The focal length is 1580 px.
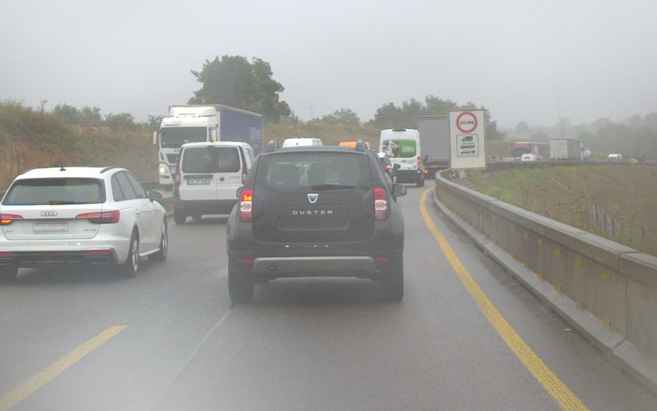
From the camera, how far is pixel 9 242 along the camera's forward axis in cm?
1892

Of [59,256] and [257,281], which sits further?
[59,256]

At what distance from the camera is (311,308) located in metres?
15.4

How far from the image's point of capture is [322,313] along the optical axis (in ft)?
50.4

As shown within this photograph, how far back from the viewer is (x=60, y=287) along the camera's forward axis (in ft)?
61.9

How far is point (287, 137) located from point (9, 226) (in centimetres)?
499

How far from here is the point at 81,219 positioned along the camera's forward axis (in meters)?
18.9

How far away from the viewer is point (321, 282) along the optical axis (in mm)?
15404

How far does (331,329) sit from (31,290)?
4.81m

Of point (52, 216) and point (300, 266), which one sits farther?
point (52, 216)

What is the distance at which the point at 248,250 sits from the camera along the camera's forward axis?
15.5 metres

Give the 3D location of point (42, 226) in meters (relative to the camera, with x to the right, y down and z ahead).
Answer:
(-3.42, 0.25, 18.91)

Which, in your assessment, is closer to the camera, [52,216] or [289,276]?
[289,276]

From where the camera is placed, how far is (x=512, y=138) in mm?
52644

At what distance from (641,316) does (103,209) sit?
9.61 metres

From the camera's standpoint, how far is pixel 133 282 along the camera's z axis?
19.0 meters

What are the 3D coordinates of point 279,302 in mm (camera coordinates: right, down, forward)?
(-482, 943, 15486)

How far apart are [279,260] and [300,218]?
46cm

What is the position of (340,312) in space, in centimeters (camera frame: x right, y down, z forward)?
(12, 103, 1541)

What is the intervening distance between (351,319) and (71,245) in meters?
4.85

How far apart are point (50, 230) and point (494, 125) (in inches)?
1379
